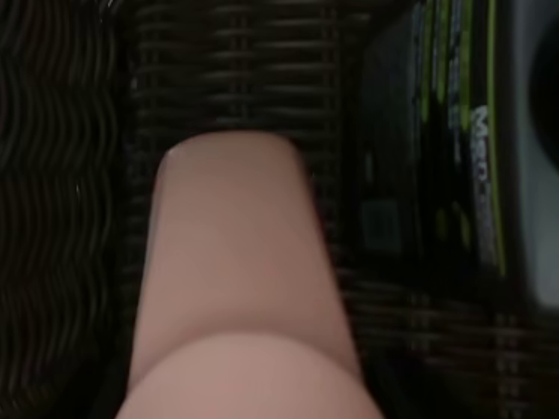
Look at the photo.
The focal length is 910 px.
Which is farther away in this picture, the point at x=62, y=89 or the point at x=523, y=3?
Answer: The point at x=62, y=89
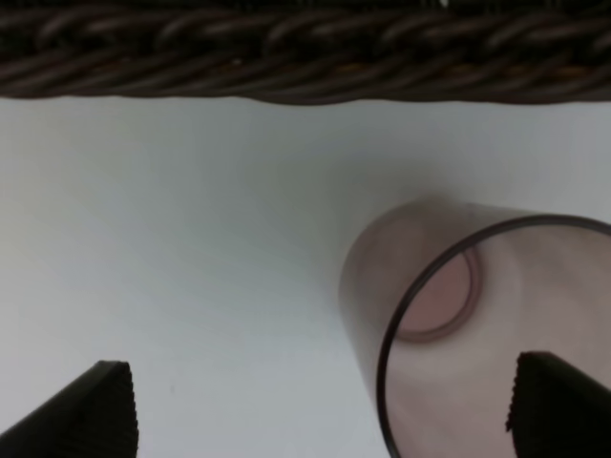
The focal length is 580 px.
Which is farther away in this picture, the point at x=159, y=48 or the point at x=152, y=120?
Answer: The point at x=152, y=120
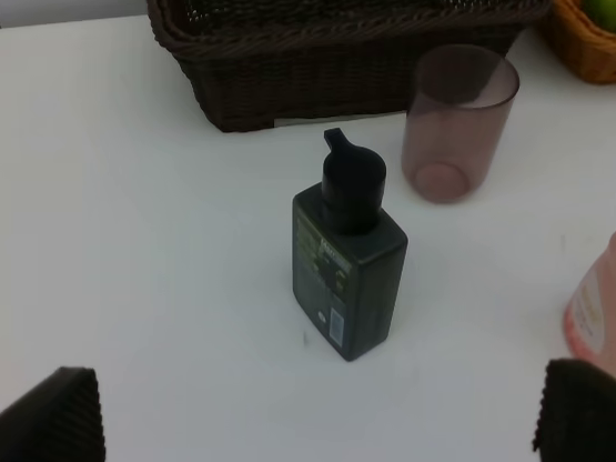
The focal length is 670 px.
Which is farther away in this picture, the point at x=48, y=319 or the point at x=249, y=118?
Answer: The point at x=249, y=118
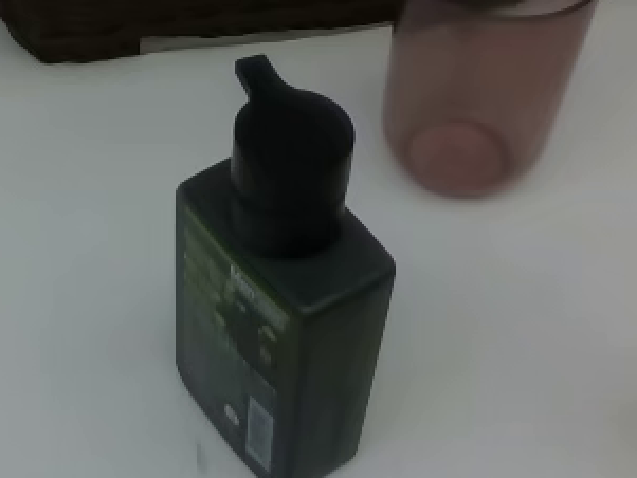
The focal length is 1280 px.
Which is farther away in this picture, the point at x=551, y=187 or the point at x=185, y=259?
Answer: The point at x=551, y=187
